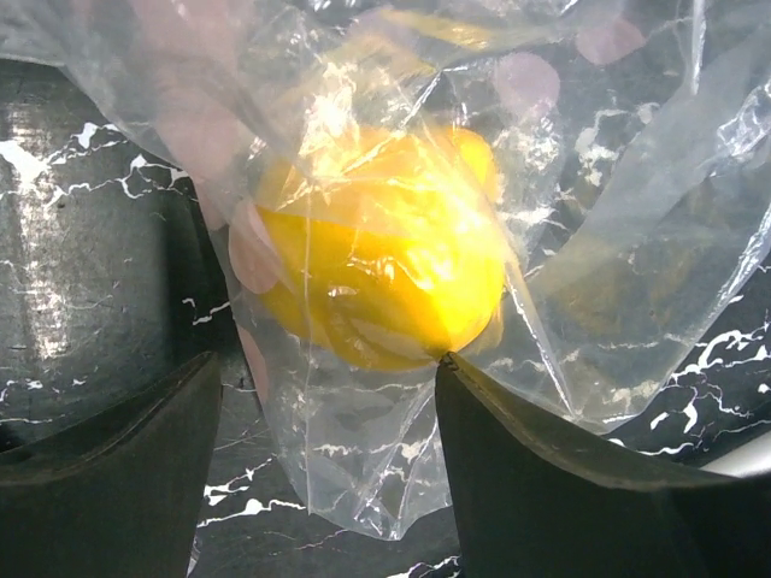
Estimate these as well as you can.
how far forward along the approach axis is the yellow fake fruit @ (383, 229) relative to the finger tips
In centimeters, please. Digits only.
1
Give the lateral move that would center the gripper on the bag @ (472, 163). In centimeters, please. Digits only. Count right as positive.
+4
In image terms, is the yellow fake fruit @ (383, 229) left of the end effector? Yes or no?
no
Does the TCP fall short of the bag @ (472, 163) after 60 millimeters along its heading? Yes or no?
no
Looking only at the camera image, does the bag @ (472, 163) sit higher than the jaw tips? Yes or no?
yes
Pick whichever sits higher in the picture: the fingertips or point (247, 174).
point (247, 174)
